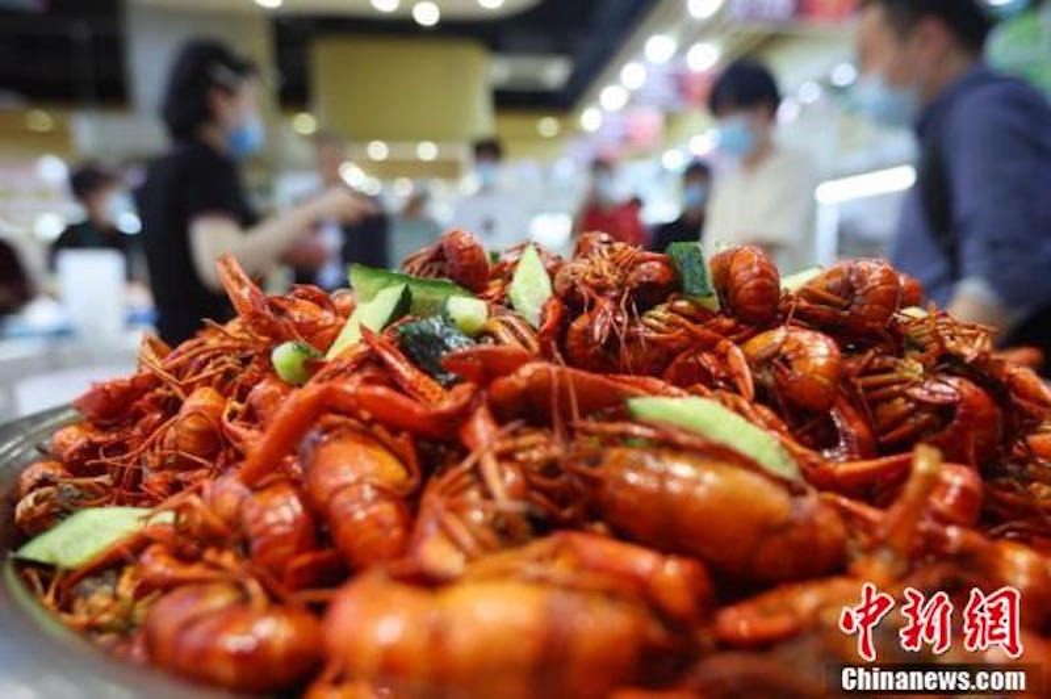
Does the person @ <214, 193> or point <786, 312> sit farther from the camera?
the person @ <214, 193>
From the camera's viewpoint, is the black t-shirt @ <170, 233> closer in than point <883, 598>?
nope
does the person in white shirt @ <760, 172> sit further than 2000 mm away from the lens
yep
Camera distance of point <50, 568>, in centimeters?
148.1 cm
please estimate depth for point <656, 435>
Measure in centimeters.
139.0 cm
